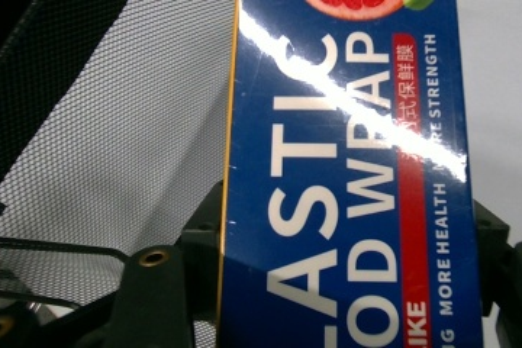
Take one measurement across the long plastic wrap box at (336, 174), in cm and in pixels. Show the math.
Actual size ≈ 5.4 cm
Edge pixels: (225, 174), (470, 174)
Apparent size = 470 − 225 = 245 px
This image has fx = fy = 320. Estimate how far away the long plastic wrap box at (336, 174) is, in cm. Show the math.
Depth = focal length × actual size ÷ apparent size = 320 × 5.4 ÷ 245 = 7.1 cm
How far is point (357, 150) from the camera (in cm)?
7.1
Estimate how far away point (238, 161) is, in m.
0.072
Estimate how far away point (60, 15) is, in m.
0.198
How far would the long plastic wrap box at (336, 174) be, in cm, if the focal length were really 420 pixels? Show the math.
Depth = focal length × actual size ÷ apparent size = 420 × 5.4 ÷ 245 = 9.3 cm
